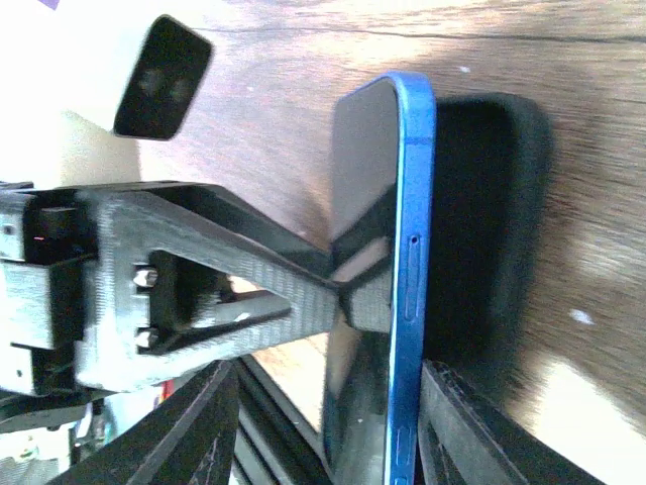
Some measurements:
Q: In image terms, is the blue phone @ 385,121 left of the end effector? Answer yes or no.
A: no
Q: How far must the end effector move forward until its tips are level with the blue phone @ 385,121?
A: Roughly 3.4 centimeters.
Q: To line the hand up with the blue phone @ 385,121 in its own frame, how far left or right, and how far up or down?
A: Right by 1.5 centimeters, up by 5.7 centimeters.
